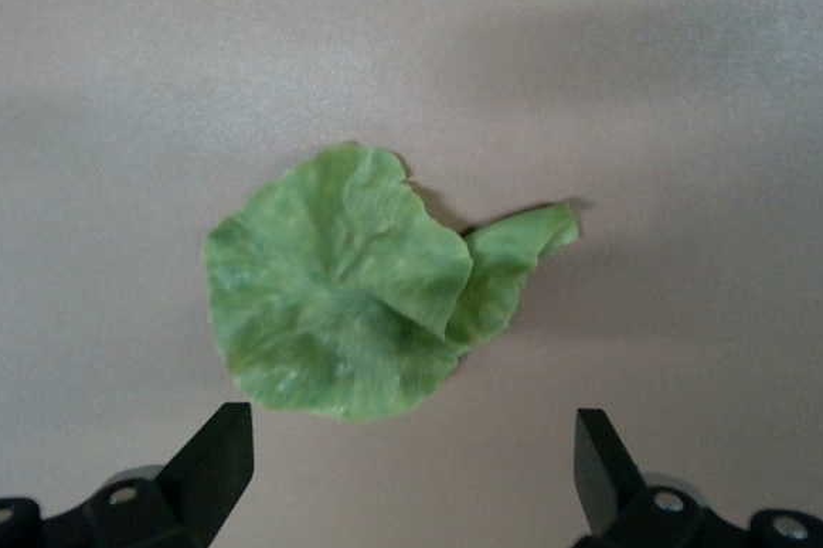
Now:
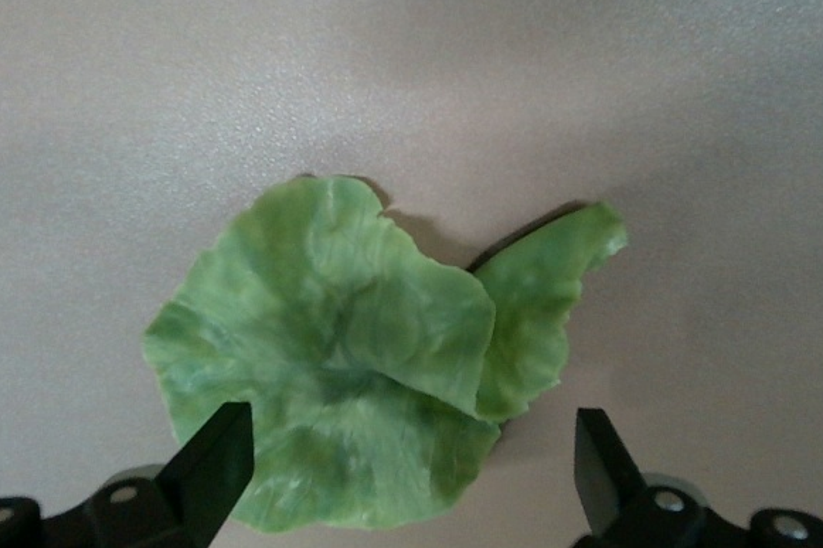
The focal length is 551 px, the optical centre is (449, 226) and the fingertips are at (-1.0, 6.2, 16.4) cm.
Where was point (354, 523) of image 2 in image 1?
[332, 414]
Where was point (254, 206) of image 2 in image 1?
[312, 157]
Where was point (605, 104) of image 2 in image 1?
[581, 135]
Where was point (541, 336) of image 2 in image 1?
[501, 290]
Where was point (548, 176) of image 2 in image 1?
[530, 178]
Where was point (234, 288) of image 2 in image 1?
[286, 213]
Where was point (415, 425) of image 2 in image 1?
[396, 343]
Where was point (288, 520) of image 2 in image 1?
[283, 401]
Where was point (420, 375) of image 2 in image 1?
[408, 304]
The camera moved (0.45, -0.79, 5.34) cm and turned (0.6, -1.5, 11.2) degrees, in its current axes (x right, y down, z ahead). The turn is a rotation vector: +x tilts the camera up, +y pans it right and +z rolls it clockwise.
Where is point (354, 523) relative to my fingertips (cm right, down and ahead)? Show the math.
Same point in image 1: (332, 414)
Lens distortion: small
Without the rotation = (332, 414) rotated by (-0.6, 1.5, -11.2) degrees = (386, 437)
Parallax in y = 437 - 523 = -86 px
Pixels from centre = 437 - 226 = 211 px
Depth = (focal length × move down - pixels from centre × move ahead) / parallax = (551 × (-0.79) - 211 × 5.34) / (-86) = (-435.29 - 1126.74) / (-86) = -1562.03 / (-86) = 18.2 cm
Right of the camera = (x - centre x) × depth / focal length = (354 - 449) × 18.2 / 551 = -3.1 cm
Down from the camera = (y - centre y) × depth / focal length = (523 - 226) × 18.2 / 551 = 9.8 cm
From the fingertips = (right, down, depth) - fingertips = (-3.1, 9.8, 18.2) - (-1.0, 6.2, 16.4) = (-2.1, 3.6, 1.8) cm
Between the fingers? no
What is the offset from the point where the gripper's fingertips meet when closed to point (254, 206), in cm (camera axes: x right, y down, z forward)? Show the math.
Same point in image 1: (312, 157)
Lens distortion: small
Without the rotation = (312, 157) rotated by (-0.6, 1.5, -11.2) degrees = (317, 190)
Parallax in x = 317 - 254 = 63 px
Pixels from centre = 317 - 449 = -132 px
Depth = (focal length × move right - pixels from centre × move ahead) / parallax = (551 × 0.45 - (-132) × 5.34) / 63 = (247.95 - (-704.88)) / 63 = 952.83 / 63 = 15.1 cm
Right of the camera = (x - centre x) × depth / focal length = (254 - 449) × 15.1 / 551 = -5.3 cm
Down from the camera = (y - centre y) × depth / focal length = (206 - 226) × 15.1 / 551 = -0.5 cm
From the fingertips = (right, down, depth) - fingertips = (-5.3, -0.5, 15.1) - (-1.0, 6.2, 16.4) = (-4.3, -6.7, -1.3) cm
Between the fingers? no
